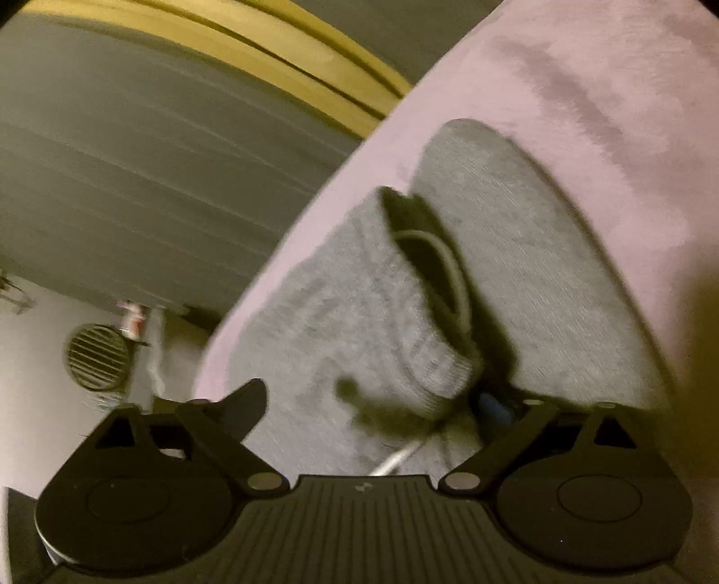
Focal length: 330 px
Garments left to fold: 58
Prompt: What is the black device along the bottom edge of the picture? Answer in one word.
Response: Gripper

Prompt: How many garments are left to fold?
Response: There are 58 garments left to fold.

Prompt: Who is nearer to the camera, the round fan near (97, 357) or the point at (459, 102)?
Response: Pretty sure it's the point at (459, 102).

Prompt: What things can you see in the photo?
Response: A black gripper, a folded grey cloth item, a pink cloth, a yellow band and a round grille in the background.

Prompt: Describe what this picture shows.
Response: A black gripper is up close to a folded grey fabric item lying on a pink cloth, seen at a tilted angle with a room in the background.

